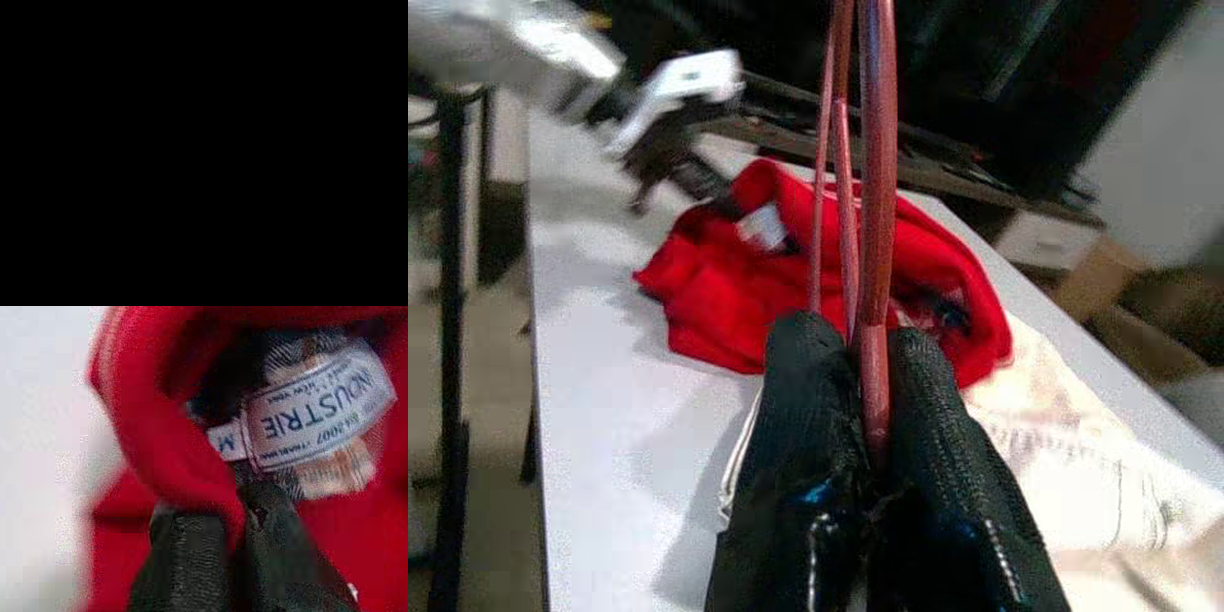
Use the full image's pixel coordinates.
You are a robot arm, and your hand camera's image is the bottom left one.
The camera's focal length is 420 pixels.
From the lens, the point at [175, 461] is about 0.07 m away.
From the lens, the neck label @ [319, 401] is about 0.09 m away.
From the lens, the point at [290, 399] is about 0.10 m away.
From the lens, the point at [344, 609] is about 0.06 m away.
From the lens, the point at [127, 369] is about 0.07 m away.
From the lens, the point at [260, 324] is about 0.09 m away.
